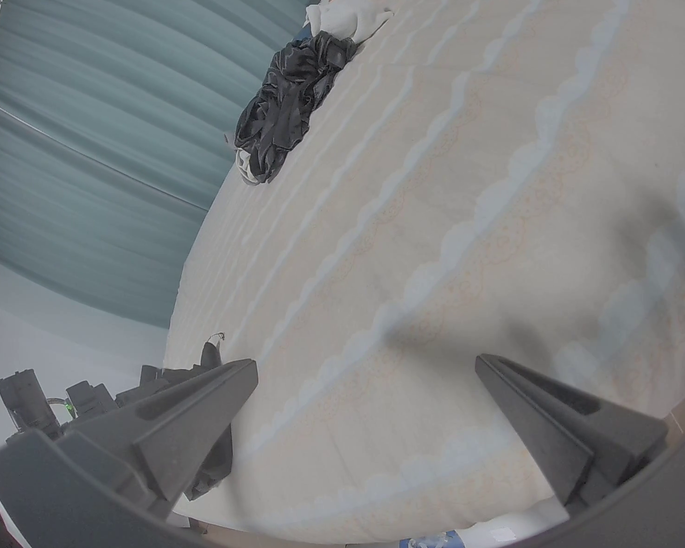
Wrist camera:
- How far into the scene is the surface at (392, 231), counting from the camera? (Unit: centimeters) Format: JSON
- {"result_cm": 15}
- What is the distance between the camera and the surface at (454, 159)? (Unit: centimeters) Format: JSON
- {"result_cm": 13}
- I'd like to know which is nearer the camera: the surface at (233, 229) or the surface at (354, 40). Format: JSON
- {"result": "surface at (354, 40)"}
